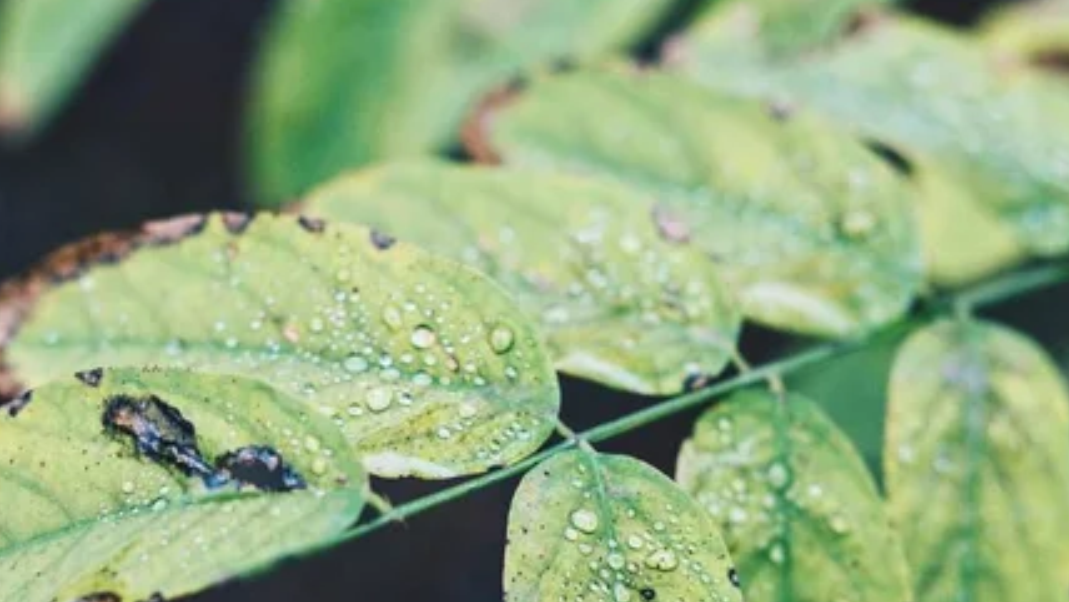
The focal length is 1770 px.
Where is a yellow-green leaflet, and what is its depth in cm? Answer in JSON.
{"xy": [295, 333], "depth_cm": 12.2}
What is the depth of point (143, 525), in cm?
11.2
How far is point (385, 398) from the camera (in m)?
0.120
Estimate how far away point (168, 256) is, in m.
0.123
